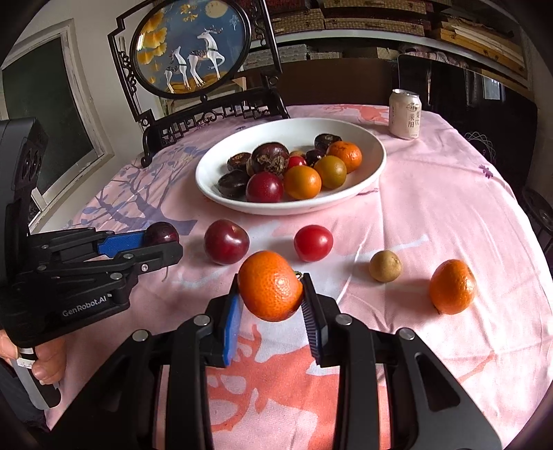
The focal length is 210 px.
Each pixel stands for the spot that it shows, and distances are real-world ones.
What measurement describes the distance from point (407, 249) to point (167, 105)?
5.470ft

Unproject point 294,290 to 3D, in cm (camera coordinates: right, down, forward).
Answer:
(1.0, 3.0, 9.8)

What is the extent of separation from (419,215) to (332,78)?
1031 mm

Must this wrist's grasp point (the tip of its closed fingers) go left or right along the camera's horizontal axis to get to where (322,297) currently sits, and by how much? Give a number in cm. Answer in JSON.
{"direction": "right", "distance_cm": 2.1}

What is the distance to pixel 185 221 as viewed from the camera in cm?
24.8

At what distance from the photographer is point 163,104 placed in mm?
1241

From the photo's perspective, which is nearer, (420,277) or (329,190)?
(420,277)

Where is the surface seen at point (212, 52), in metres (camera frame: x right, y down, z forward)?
(-0.146, -0.412, 0.363)

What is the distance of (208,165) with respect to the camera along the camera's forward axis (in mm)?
293

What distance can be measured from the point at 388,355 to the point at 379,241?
13.2cm

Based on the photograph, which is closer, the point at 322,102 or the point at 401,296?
the point at 401,296

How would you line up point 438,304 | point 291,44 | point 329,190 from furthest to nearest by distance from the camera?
point 291,44 → point 329,190 → point 438,304

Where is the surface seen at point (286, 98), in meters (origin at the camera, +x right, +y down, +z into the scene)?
(0.072, -0.719, 1.041)

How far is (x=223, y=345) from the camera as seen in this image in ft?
0.221

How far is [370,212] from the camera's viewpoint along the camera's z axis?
202 mm

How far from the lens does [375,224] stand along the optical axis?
19.0 cm

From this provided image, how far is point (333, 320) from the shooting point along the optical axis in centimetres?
7.6

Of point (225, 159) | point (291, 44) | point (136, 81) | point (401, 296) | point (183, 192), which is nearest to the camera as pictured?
point (401, 296)

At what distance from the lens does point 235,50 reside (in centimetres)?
37.2

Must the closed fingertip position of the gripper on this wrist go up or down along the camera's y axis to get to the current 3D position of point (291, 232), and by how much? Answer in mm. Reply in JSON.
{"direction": "up", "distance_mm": 31}

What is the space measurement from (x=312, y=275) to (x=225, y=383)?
4.25 inches

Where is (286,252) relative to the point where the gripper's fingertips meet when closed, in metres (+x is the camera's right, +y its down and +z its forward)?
(0.010, -0.013, 0.060)

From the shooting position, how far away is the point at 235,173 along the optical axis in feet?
0.814

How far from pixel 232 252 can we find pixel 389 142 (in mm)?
322

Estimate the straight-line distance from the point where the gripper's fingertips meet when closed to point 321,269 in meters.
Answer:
0.056

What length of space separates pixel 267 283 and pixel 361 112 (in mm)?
533

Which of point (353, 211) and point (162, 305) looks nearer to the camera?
point (162, 305)
